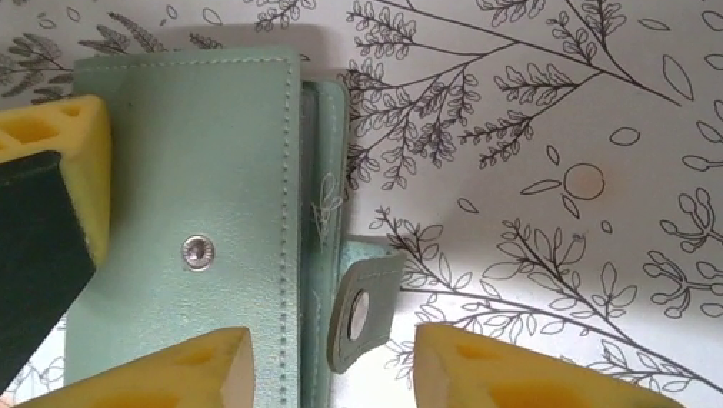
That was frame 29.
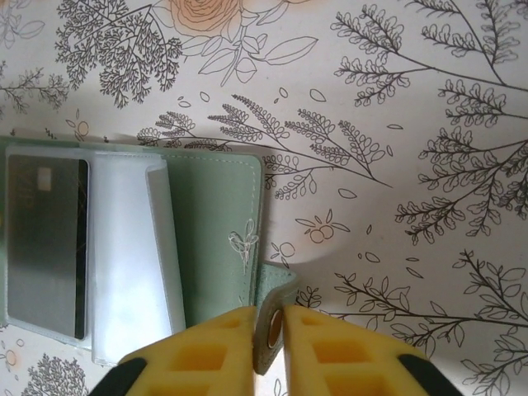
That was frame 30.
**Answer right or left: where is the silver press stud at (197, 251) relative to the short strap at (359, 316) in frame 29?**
Left.

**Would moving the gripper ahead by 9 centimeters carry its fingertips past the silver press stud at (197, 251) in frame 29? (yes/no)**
Yes.

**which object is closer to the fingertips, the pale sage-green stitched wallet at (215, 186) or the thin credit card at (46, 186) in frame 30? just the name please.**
The pale sage-green stitched wallet.

